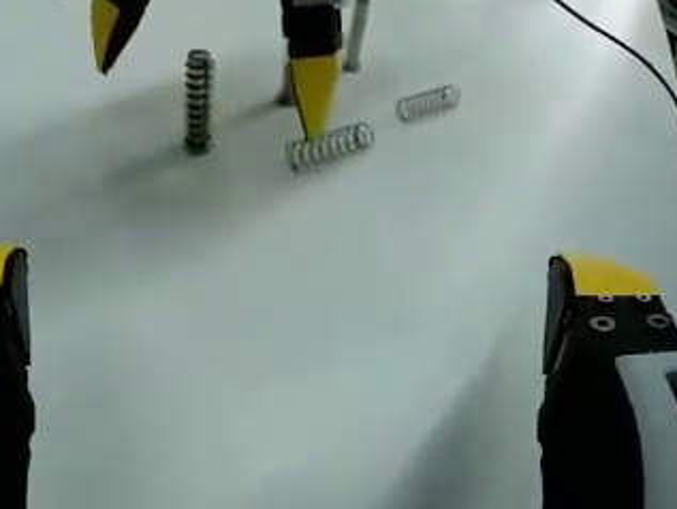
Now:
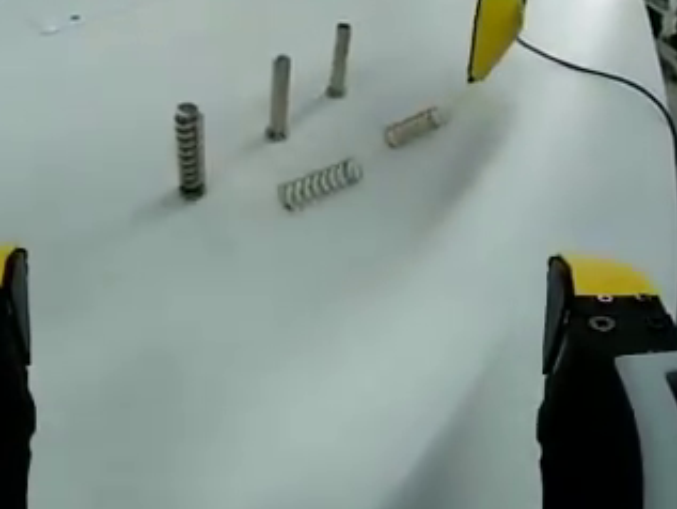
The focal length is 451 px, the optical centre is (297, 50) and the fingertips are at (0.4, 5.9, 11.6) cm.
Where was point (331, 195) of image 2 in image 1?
[340, 159]
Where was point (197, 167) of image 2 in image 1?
[205, 119]
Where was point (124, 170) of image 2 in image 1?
[130, 125]
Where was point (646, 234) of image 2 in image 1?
[656, 227]
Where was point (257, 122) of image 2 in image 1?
[268, 86]
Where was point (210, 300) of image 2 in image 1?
[209, 255]
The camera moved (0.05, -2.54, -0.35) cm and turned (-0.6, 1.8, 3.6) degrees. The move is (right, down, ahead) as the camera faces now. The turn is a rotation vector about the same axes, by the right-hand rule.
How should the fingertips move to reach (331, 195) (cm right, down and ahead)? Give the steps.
Match in image 1: (340, 159)
Lens distortion: small
Corrected for the turn = (340, 159) rotated by (0.6, -1.8, -3.6) degrees = (332, 151)
Parallax in y = 151 - 195 = -44 px
Pixels from centre = 151 - 50 = 101 px
Depth = (focal length · move down - pixels from centre · move ahead) / parallax = (451 · (-2.54) - 101 · (-0.35)) / (-44) = (-1145.54 - (-35.35)) / (-44) = -1110.19 / (-44) = 25.2 cm
Right of the camera ≈ 2.0 cm
Down from the camera ≈ 8.4 cm
From the fingertips = (right, down, depth) - fingertips = (2.0, 8.4, 25.2) - (0.4, 5.9, 11.6) = (1.6, 2.5, 13.6) cm
Between the fingers? no
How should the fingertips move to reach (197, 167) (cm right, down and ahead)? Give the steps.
Match in image 1: (205, 119)
Lens distortion: too large to triangulate
Depth by eye ≈ 23.6 cm
Right of the camera ≈ -5.4 cm
Down from the camera ≈ 6.4 cm
From the fingertips = (right, down, depth) - fingertips = (-5.4, 6.4, 23.6) - (0.4, 5.9, 11.6) = (-5.8, 0.5, 12.0) cm
Between the fingers? no
